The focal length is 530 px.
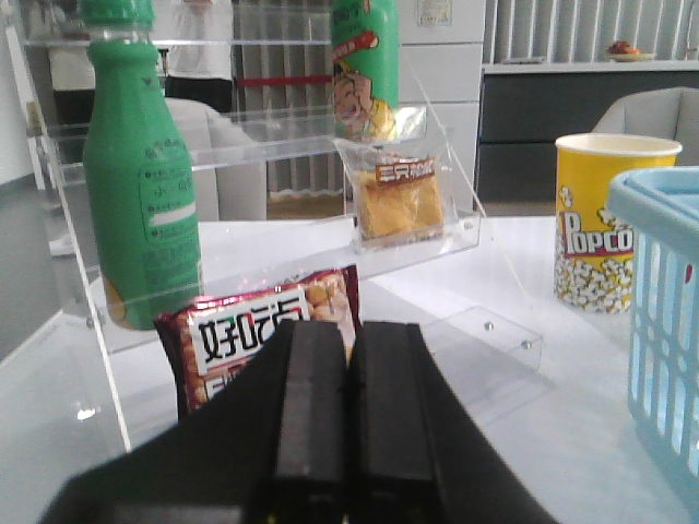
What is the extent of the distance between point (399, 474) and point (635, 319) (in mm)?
378

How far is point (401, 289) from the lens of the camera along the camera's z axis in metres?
0.666

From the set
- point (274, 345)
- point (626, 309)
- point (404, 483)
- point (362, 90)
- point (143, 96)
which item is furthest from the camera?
point (626, 309)

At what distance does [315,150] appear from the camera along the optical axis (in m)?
0.491

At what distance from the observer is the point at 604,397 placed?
1.477 feet

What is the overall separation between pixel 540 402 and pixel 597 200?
22.3 centimetres

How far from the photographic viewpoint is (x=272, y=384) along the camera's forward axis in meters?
0.090

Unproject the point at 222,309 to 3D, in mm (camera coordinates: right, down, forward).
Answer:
(-81, 45, 338)

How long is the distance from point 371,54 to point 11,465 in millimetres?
438

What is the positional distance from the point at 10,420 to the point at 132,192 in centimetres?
25.0

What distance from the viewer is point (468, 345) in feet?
1.762

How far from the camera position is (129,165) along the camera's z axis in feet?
1.083

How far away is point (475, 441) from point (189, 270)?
1.043 feet

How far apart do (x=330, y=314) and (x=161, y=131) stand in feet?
0.542

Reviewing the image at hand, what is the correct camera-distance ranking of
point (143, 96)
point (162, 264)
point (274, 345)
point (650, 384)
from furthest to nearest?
point (650, 384), point (162, 264), point (143, 96), point (274, 345)

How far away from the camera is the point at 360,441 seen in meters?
0.077

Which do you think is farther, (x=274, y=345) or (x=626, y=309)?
(x=626, y=309)

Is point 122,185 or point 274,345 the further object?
point 122,185

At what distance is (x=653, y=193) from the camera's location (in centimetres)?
33.4

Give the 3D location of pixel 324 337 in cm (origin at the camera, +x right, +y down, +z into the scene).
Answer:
(-0.5, 2.0, 10.9)

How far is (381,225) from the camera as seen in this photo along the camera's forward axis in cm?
47.7

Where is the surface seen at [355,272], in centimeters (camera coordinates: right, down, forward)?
(0.4, 2.6, 39.9)

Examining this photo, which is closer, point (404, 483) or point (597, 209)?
point (404, 483)
